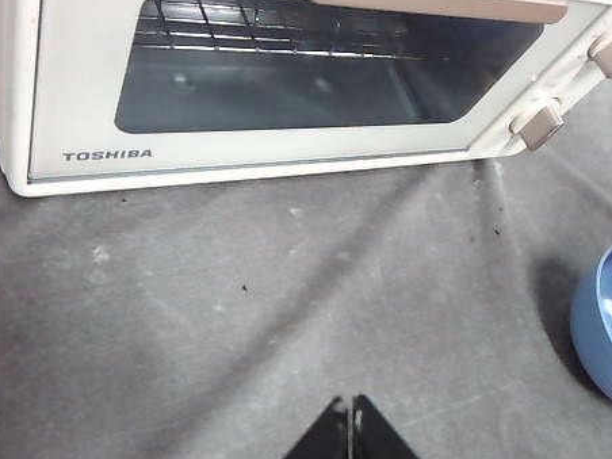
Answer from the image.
The spot at pixel (603, 218) appears at a camera distance of 54.5 cm.
In camera coordinates, the spot at pixel (509, 178) has a depth of 51.9 cm.
From the viewpoint of this photo, the spot at pixel (321, 313) is 37.6 cm away.
Looking at the spot at pixel (478, 138) and the spot at pixel (251, 412), what sits nearer the lens is the spot at pixel (251, 412).
The z-distance from the camera to the spot at pixel (79, 406) is 29.6 cm.
